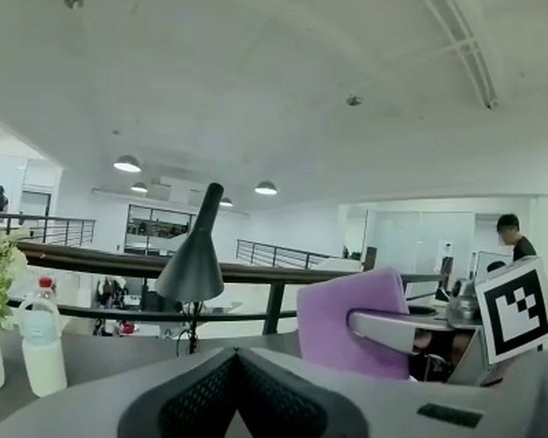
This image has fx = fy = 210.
Q1. What distance is the cloth at (344, 320) from the camera at? Give it in meters.
A1. 0.2 m.

Q2. Which is the more faraway one, the spot at pixel (230, 125) or the lamp at (198, 261)?
A2. The spot at pixel (230, 125).

Q3. What's the camera depth reading for the spot at pixel (245, 136)? Give it in meters.
A3. 4.3 m.

Q4. Am I right that the spot at pixel (181, 317) is closer to the camera than the spot at pixel (257, 136), or not? Write 1 for yes and 0 for no.
A4. 1

Q5. the depth at the spot at pixel (187, 65)? Give it in meters.
A5. 2.5 m.

